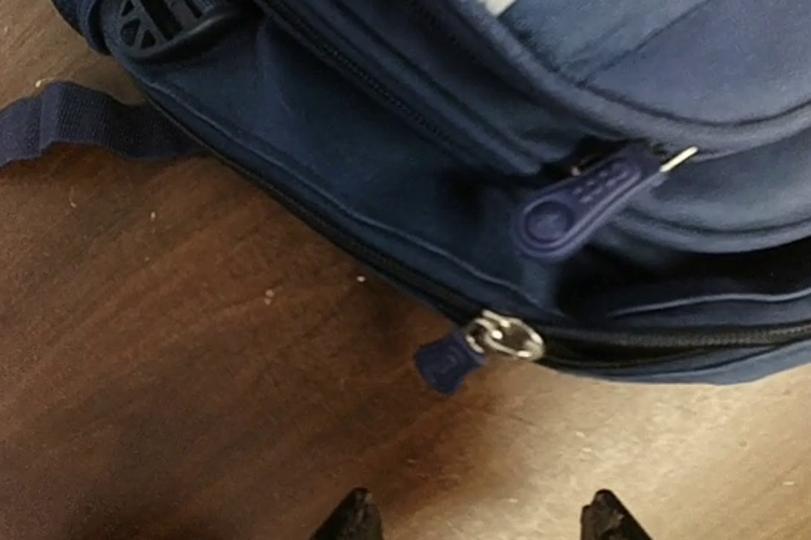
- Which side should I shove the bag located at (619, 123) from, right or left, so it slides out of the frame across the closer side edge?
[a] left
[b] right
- a
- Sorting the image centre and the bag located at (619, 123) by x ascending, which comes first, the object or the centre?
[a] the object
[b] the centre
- b
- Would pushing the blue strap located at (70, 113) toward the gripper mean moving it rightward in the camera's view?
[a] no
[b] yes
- b
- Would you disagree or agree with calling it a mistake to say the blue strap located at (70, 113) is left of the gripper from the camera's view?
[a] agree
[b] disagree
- b
